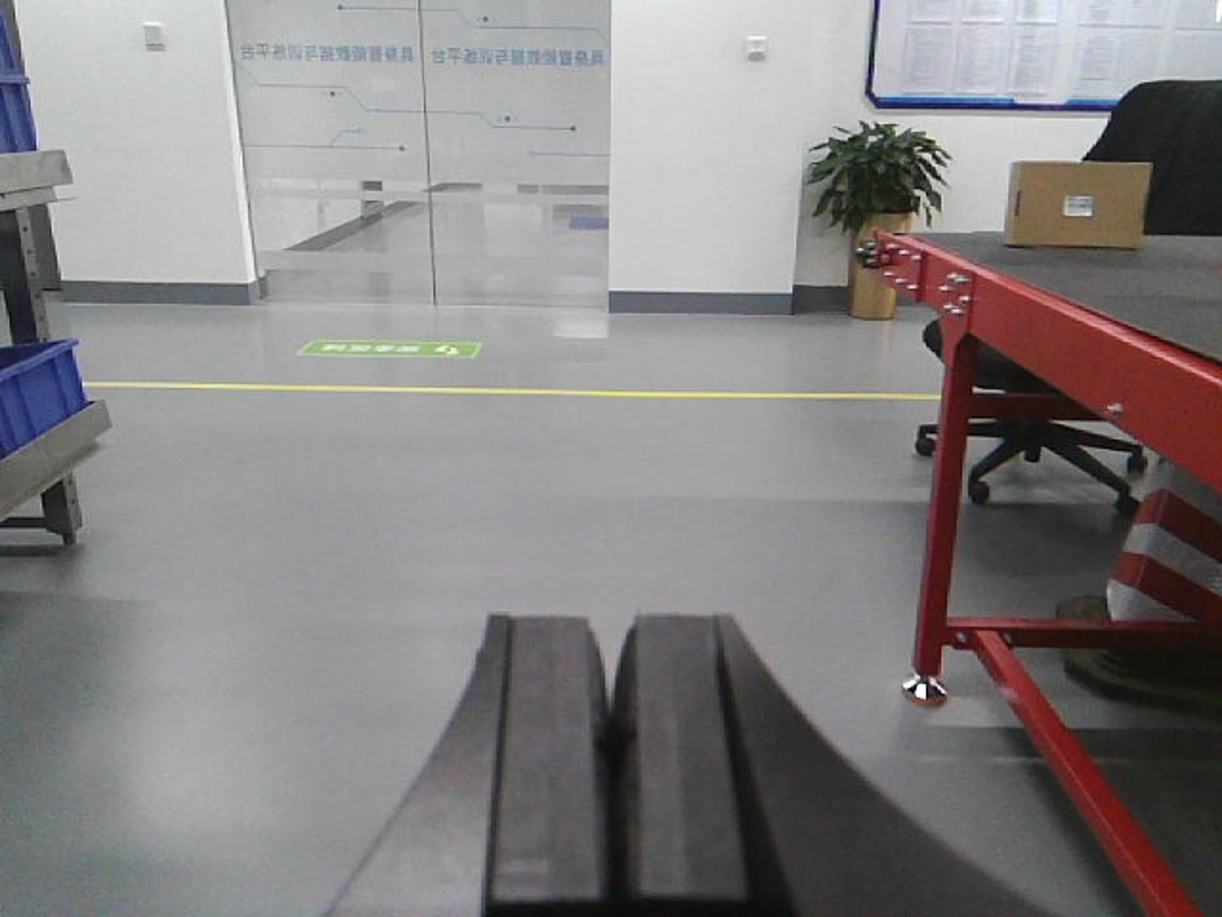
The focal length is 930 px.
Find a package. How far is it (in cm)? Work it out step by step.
Pixel: (1051, 211)
Edge pixels: (1009, 203), (1144, 206)
Apparent span = √((1144 − 1009)² + (206 − 203)²) = 135 px
True span ≈ 24.0 cm
Depth = focal length × true span / apparent span = 930 × 24.0 / 135 = 165.3 cm
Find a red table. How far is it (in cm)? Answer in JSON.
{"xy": [1032, 325], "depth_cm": 129.2}
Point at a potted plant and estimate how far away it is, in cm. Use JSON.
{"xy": [875, 169], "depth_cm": 441.1}
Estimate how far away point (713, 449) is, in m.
2.89
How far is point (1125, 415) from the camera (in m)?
1.04
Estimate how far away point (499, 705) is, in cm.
9.7
